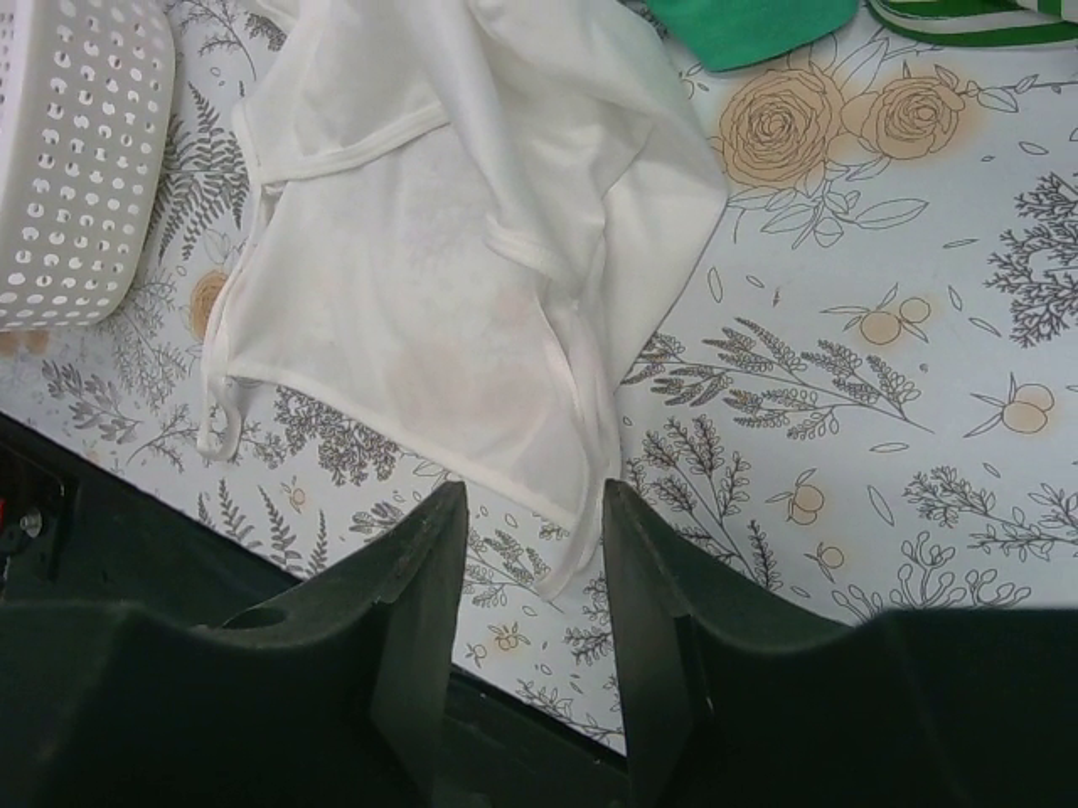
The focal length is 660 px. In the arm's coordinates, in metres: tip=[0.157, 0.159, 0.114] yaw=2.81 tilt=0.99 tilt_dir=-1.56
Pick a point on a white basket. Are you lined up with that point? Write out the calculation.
White basket: at (88, 66)
Spot straight below the gripper: (667, 471)
Error right in the picture ≈ -0.262 m
Error up in the picture ≈ 0.188 m
Picture right, in the arm's axes = (cos(yaw), sin(yaw)) = (cos(2.81), sin(2.81)) = (-0.946, 0.326)
Picture up, in the arm's axes = (-sin(yaw), cos(yaw)) = (-0.326, -0.946)
Move = error right × picture right + error up × picture up = -0.262 × (-0.946, 0.326) + 0.188 × (-0.326, -0.946) = (0.187, -0.263) m
Target = tip + move = (0.157, 0.159) + (0.187, -0.263) = (0.344, -0.104) m
Length of the move = √(0.187² + (-0.263)²) = 0.323 m
Lined up (within 0.02 m)? 0.323 ≥ 0.02, so no
